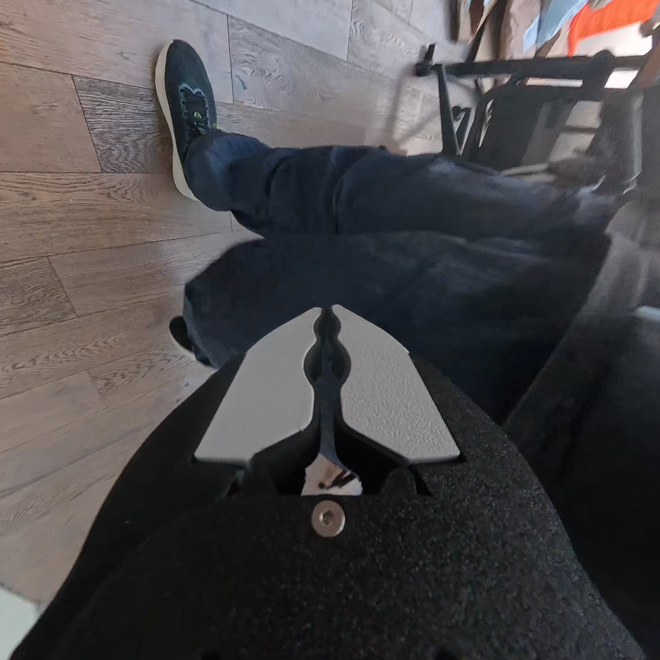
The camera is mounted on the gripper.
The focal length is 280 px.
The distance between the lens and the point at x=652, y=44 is 72.1 cm.
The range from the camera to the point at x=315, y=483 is 192.7 cm.
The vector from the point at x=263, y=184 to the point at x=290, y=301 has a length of 29.2 cm.
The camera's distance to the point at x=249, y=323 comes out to 31.5 cm.
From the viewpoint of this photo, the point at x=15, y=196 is 55.6 cm away.
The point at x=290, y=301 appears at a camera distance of 28.9 cm.
